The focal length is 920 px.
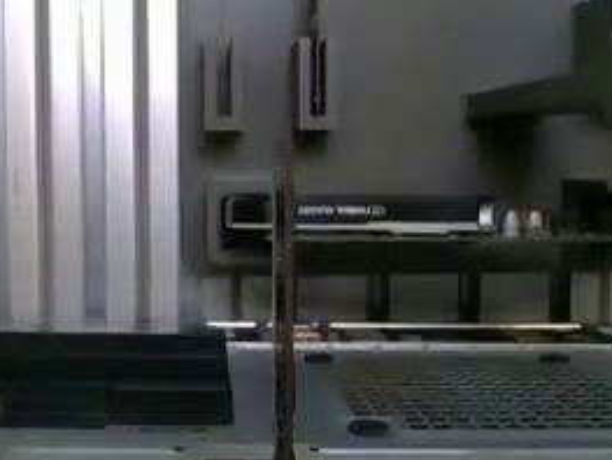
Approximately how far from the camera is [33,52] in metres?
0.365

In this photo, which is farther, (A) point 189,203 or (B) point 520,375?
(A) point 189,203

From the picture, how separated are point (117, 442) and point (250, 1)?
21.0 centimetres

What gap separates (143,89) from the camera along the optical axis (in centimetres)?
37.2

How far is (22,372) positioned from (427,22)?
225 mm

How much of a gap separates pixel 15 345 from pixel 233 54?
16.2 centimetres

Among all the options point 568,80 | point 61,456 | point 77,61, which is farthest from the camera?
point 77,61

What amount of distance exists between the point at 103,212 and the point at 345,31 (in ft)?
0.401

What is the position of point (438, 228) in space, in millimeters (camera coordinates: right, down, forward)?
(43, 0, 310)

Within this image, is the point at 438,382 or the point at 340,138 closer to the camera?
the point at 438,382

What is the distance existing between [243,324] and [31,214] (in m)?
0.098

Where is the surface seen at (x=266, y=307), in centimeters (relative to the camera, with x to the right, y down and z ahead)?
(-1.7, 3.3, 38.5)

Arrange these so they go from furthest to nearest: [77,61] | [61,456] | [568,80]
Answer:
[77,61] → [568,80] → [61,456]

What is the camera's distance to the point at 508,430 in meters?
0.239

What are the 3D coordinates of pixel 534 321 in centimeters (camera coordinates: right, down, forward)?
(9.6, 3.9, 40.1)

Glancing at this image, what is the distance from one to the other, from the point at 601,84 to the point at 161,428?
0.152 metres

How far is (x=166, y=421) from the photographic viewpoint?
226mm

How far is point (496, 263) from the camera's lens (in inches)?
15.55

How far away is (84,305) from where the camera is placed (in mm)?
374

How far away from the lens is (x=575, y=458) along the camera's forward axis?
224mm

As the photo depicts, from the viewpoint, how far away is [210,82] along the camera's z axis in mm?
353

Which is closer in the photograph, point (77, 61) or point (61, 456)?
point (61, 456)

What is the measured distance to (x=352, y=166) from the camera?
1.233ft
